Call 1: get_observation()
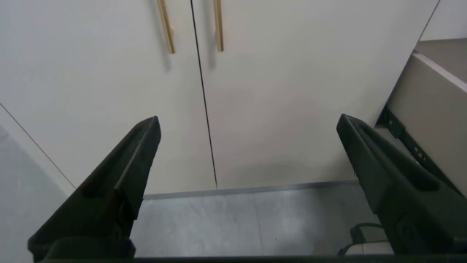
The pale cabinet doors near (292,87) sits 48.3 centimetres from the camera.
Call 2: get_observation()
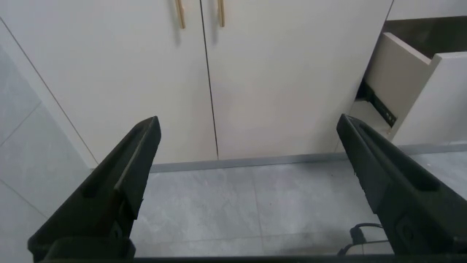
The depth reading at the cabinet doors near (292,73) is 60.5 centimetres.
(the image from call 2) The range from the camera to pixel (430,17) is 53.8 centimetres.
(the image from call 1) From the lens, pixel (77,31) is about 37.0 centimetres away.
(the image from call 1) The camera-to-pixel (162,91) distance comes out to 46.1 centimetres.
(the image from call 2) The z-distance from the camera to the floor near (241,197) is 83.7 centimetres.
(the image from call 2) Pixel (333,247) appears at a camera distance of 71.1 centimetres.
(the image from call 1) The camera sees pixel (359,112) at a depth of 54.7 centimetres.
